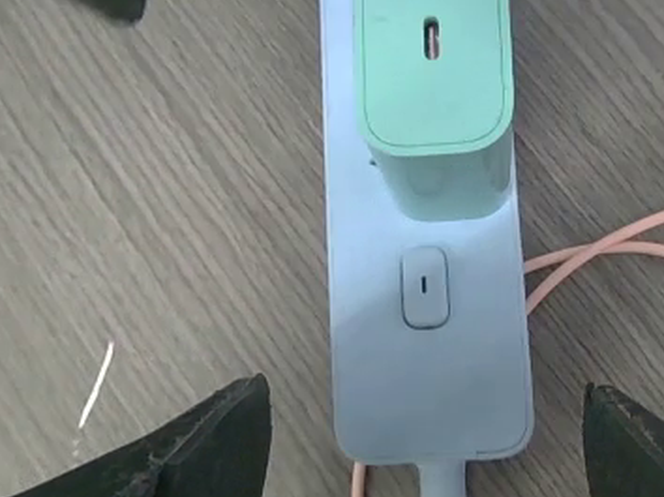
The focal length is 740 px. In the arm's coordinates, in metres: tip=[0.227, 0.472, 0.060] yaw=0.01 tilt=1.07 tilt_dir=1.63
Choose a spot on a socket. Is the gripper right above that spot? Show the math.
Socket: at (424, 394)
Where the gripper would land: (429, 405)
Gap right in the image ≈ -0.001 m
Gap up in the image ≈ 0.002 m
Image right, in the arm's axes = (cos(yaw), sin(yaw)) = (cos(0.01), sin(0.01)) = (1.000, 0.010)
Image up, in the arm's axes = (-sin(yaw), cos(yaw)) = (-0.010, 1.000)
Move = gap right × image right + gap up × image up = -0.001 × (1.000, 0.010) + 0.002 × (-0.010, 1.000) = (-0.001, 0.002) m
New position = tip + move = (0.227, 0.472) + (-0.001, 0.002) = (0.226, 0.474) m
Length of the move = √((-0.001)² + 0.002²) = 0.002 m
Lined up (within 0.02 m)? 0.002 < 0.02, so yes
